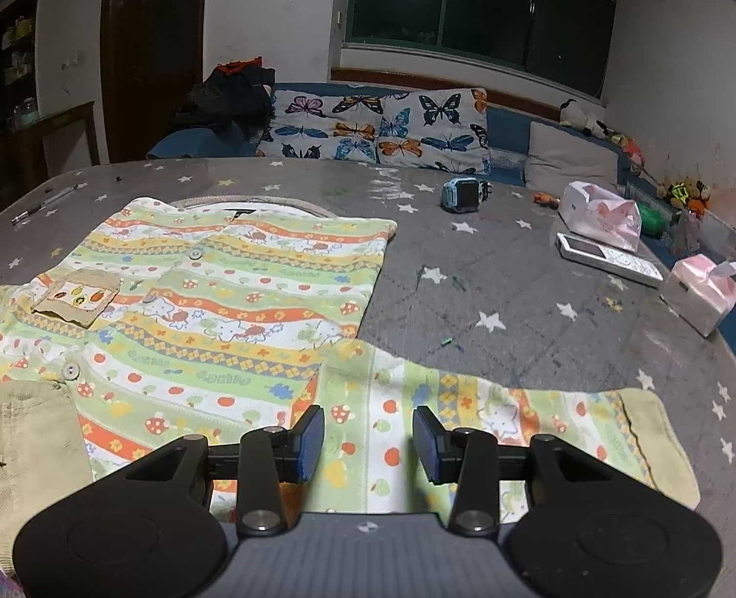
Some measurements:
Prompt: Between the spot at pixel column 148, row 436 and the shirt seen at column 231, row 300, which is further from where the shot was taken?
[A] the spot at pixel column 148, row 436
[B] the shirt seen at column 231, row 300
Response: [B] the shirt seen at column 231, row 300

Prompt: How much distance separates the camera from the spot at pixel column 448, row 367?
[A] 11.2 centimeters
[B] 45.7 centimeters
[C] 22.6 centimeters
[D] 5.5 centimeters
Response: [C] 22.6 centimeters

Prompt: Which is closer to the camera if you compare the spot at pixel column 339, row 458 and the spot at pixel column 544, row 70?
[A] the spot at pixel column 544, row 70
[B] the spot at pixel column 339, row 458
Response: [B] the spot at pixel column 339, row 458

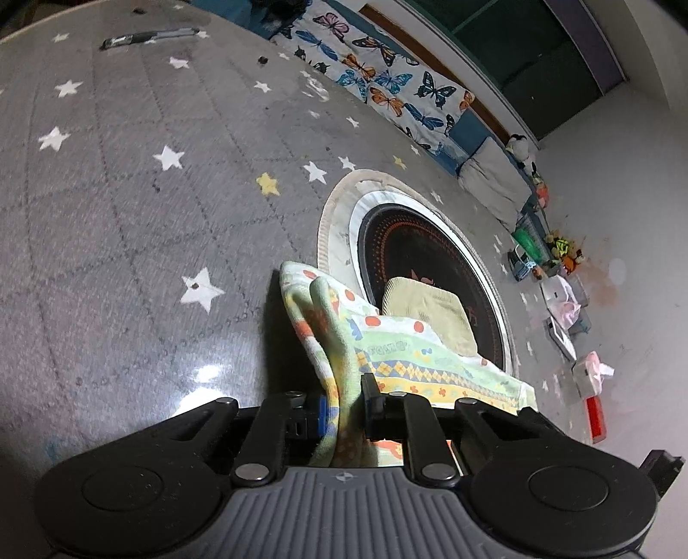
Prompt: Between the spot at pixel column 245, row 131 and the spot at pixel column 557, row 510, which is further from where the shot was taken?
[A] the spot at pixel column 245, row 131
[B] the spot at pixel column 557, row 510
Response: [A] the spot at pixel column 245, row 131

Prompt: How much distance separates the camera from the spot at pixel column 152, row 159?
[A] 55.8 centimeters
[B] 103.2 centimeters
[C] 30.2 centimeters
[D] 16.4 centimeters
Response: [D] 16.4 centimeters

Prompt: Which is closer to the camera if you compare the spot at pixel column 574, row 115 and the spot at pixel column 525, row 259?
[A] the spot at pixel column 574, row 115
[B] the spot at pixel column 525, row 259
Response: [B] the spot at pixel column 525, row 259

